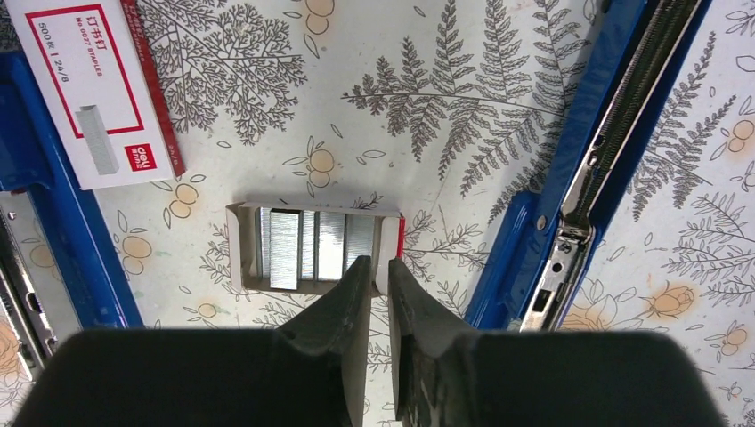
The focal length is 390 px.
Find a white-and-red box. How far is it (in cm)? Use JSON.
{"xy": [82, 39], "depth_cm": 13.3}
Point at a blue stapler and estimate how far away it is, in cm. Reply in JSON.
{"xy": [556, 220], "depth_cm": 14.3}
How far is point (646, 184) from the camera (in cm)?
16.8
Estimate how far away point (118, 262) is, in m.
0.175
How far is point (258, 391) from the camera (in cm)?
3.9
